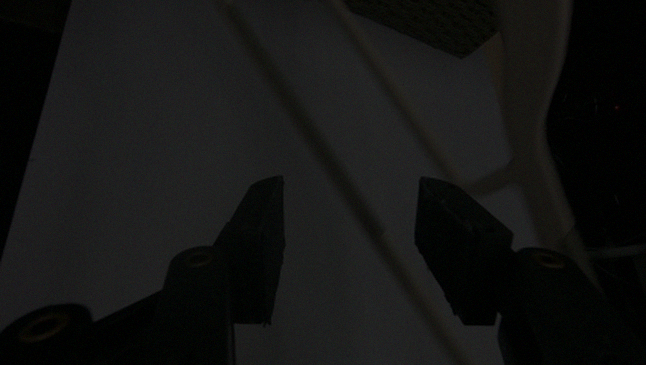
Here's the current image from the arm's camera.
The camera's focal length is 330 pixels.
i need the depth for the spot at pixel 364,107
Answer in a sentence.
The distance from the camera to the spot at pixel 364,107 comes out to 34.7 centimetres.
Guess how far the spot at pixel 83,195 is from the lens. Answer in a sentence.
The depth of the spot at pixel 83,195 is 20.7 centimetres.
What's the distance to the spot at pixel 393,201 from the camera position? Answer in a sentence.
The camera is separated from the spot at pixel 393,201 by 31.8 centimetres.
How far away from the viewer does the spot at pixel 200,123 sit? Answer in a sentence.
Relative to the camera, the spot at pixel 200,123 sits at a depth of 25.8 centimetres.
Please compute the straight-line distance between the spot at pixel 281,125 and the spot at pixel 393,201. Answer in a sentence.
Between the spot at pixel 281,125 and the spot at pixel 393,201, the distance is 12.8 centimetres.
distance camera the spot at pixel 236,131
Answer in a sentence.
From the viewpoint of this photo, the spot at pixel 236,131 is 27.0 centimetres away.
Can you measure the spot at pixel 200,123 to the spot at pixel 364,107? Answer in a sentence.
Measured point to point, the spot at pixel 200,123 and the spot at pixel 364,107 are 16.9 centimetres apart.
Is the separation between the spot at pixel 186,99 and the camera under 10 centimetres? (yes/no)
No.
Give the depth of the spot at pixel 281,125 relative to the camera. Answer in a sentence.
From where the picture was taken, the spot at pixel 281,125 is about 29.1 centimetres away.
